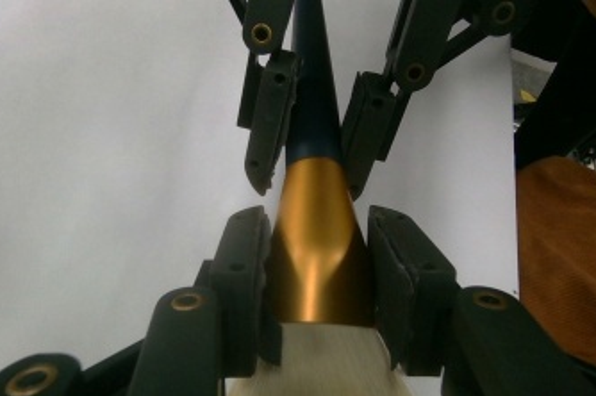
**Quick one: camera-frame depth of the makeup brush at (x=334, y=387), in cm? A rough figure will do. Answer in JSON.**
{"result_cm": 7}

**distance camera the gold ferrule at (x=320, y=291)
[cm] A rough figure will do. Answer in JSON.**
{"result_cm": 8}

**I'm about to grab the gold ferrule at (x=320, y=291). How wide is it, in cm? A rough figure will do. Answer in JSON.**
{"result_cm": 2}

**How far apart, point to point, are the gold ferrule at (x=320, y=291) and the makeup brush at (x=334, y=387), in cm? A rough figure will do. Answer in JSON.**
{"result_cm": 2}

